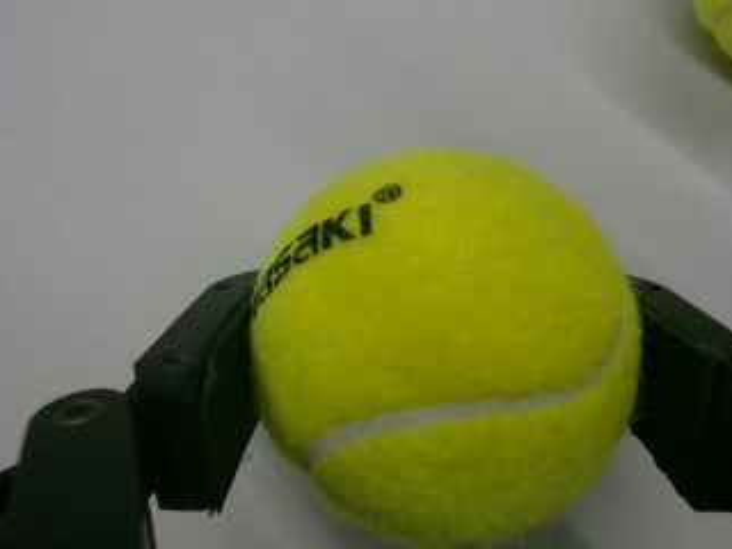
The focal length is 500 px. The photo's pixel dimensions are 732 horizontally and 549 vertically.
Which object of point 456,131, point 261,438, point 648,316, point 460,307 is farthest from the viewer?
point 456,131

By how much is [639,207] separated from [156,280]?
0.131 m

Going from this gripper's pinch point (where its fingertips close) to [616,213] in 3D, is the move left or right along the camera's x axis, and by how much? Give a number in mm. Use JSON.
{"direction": "right", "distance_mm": 52}

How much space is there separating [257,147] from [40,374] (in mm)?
84

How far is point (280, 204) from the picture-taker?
14.1cm

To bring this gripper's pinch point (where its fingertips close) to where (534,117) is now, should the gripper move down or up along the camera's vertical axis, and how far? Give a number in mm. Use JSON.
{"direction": "up", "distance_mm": 51}

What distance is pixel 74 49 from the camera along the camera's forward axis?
0.545ft

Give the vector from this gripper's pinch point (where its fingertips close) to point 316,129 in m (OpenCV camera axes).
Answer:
(-0.029, -0.049, 0.035)

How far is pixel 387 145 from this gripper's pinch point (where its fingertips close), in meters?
0.054

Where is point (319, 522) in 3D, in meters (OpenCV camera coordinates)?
(-0.011, 0.057, 0.115)

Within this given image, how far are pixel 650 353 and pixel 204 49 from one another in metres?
0.153

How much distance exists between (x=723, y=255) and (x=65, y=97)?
0.197 metres

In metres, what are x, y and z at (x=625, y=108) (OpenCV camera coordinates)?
(0.074, -0.047, 0.138)

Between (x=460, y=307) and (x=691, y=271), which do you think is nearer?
(x=460, y=307)

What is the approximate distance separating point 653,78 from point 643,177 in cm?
3.3

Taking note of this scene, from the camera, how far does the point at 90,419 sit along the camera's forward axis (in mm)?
63

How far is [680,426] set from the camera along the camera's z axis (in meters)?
0.072

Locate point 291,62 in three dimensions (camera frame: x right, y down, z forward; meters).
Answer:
(-0.023, -0.066, 0.155)

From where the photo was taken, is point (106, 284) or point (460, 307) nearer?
point (460, 307)

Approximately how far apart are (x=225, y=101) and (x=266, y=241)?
0.049 metres

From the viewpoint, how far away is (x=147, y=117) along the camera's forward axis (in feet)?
0.507

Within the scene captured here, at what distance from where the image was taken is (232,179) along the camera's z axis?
14.5 centimetres

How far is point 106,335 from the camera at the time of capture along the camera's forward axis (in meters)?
0.135

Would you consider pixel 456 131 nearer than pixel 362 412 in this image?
No

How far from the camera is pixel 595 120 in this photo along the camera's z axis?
0.138 metres

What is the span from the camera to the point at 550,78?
0.143 m

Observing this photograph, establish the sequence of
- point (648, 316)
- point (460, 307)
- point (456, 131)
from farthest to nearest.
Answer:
point (456, 131)
point (648, 316)
point (460, 307)
